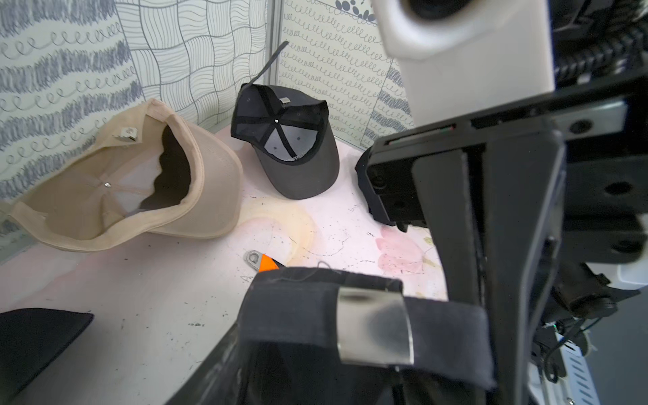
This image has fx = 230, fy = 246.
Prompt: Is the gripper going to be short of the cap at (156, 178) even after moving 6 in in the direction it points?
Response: Yes.

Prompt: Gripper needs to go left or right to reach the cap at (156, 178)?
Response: Left.

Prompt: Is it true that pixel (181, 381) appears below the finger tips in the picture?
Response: Yes.

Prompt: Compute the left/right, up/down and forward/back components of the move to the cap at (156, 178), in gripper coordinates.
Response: 11.5 in left, 2.7 in down, 12.5 in forward.

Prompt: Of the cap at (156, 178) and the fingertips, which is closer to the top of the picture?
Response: The cap at (156, 178).

